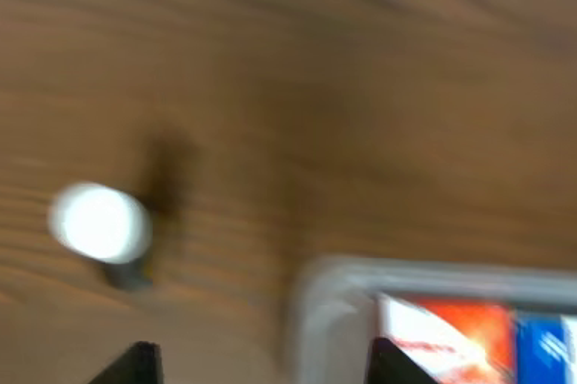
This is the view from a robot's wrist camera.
Operator: Turned upside down by a half turn, would the image show the white cap at <101, 227> in its left half?
Robot: no
Operator: If someone slid the white cap at <101, 227> farther out on the gripper's same side, would it move right or left as seen by the camera?
Robot: left
